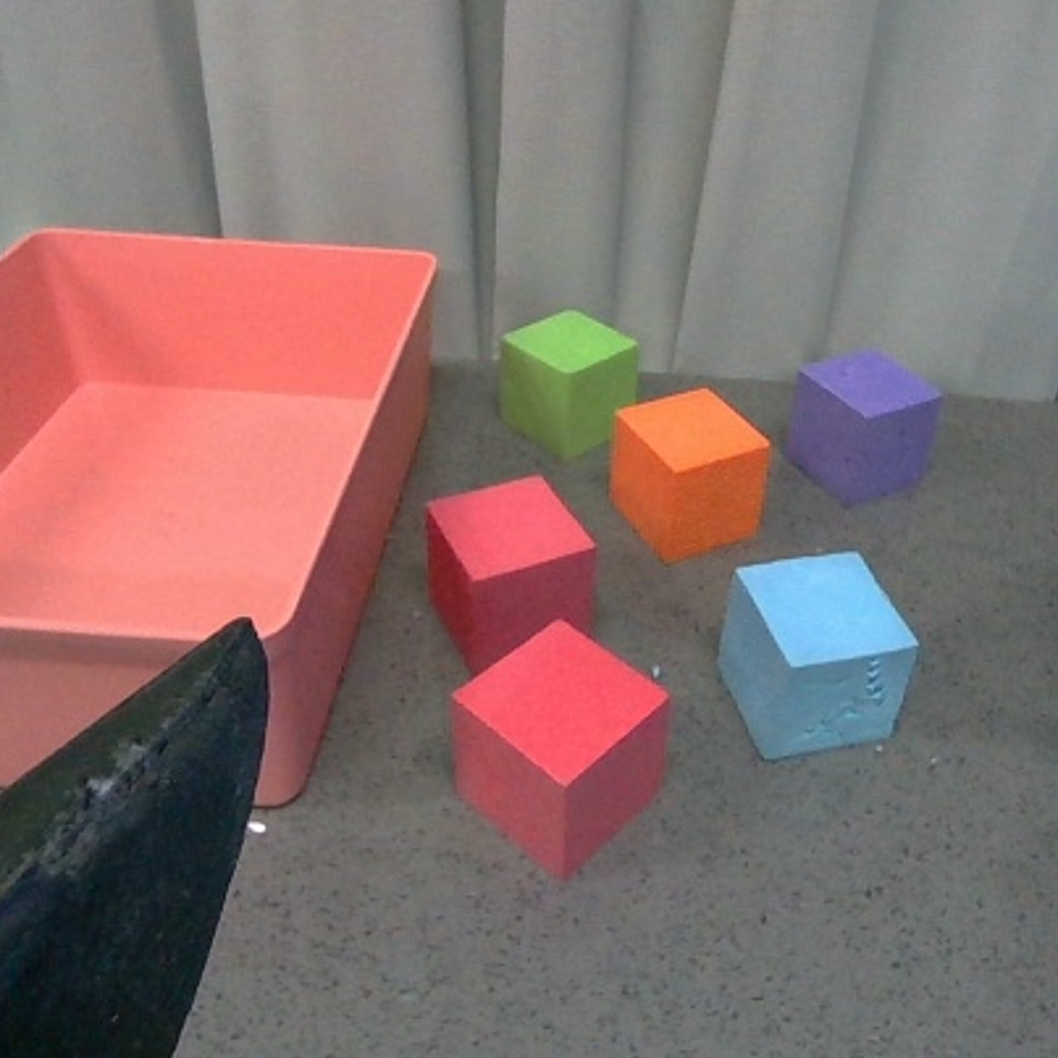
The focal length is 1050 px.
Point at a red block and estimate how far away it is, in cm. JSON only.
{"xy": [563, 728], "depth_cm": 38.0}
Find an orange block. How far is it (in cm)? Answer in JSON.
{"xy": [691, 465], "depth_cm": 52.6}
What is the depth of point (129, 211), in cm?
68.6
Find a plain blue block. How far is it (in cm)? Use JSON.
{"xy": [815, 649], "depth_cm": 42.0}
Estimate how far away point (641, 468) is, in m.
0.551
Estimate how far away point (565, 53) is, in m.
0.599
